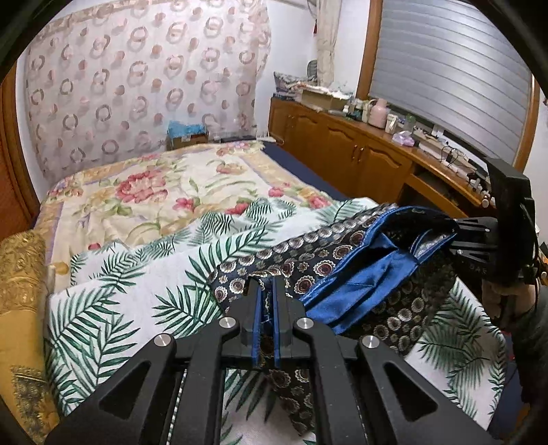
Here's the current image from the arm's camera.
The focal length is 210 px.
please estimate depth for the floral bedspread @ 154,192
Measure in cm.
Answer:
76.3
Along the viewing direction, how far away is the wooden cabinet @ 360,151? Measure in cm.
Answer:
125.9
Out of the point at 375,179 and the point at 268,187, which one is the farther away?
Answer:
point at 375,179
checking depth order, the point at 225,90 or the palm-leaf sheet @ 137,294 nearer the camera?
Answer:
palm-leaf sheet @ 137,294
